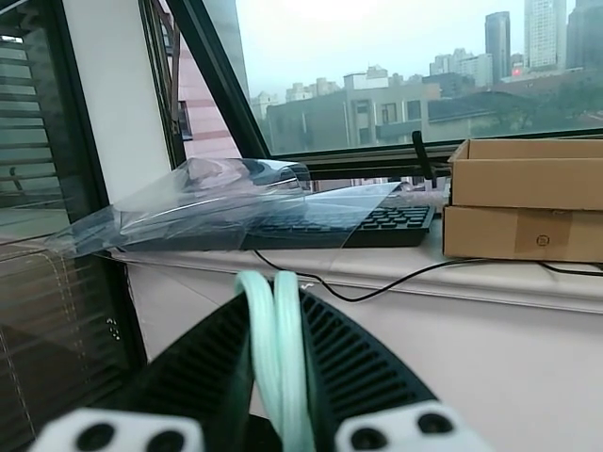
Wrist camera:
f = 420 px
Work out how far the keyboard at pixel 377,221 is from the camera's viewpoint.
47.1 centimeters
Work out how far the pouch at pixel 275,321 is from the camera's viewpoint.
11.6 centimeters
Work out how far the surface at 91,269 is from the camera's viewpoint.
68.1 centimeters
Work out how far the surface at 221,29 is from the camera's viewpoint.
82.0 centimeters
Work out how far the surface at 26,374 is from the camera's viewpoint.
61.1 centimeters
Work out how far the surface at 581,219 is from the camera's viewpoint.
34.2 centimeters
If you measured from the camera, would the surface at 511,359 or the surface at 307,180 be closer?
the surface at 511,359
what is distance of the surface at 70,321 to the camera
66.1 centimeters
